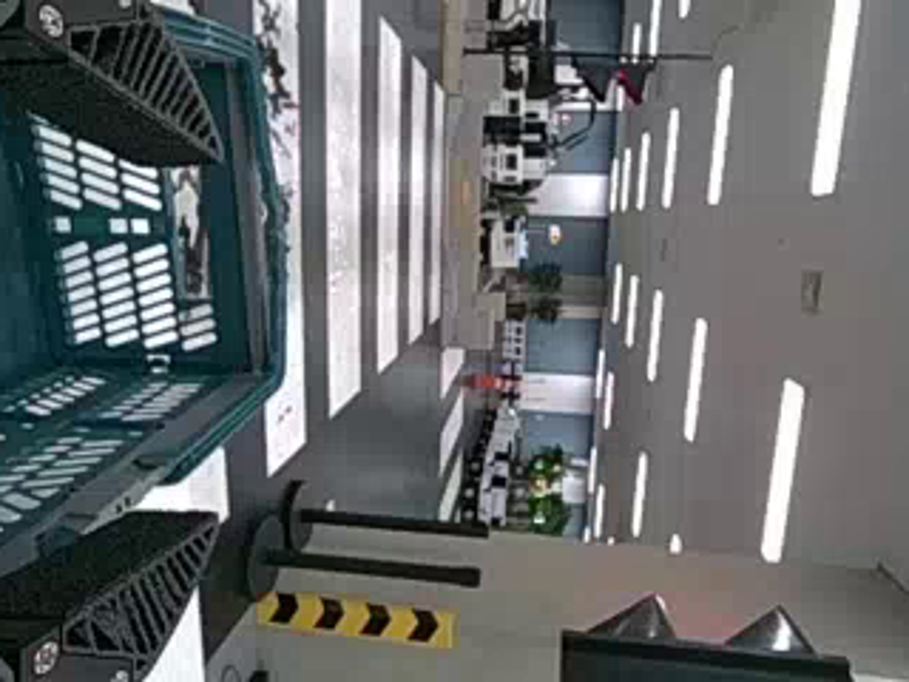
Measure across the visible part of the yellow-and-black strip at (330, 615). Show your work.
Real size ≈ 78.7 cm
Endpoints: (259, 607), (453, 631)
Apparent size = √((453 - 259)² + (631 - 607)²) = 195 px
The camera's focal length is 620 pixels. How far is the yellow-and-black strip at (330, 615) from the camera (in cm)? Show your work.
Depth = focal length × real size / apparent size = 620 × 78.7 / 195 = 250.2 cm
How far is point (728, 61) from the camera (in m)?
5.699
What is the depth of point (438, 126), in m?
5.754
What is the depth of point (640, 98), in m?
5.832
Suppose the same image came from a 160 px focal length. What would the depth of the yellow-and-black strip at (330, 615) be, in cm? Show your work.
Depth = focal length × real size / apparent size = 160 × 78.7 / 195 = 64.6 cm
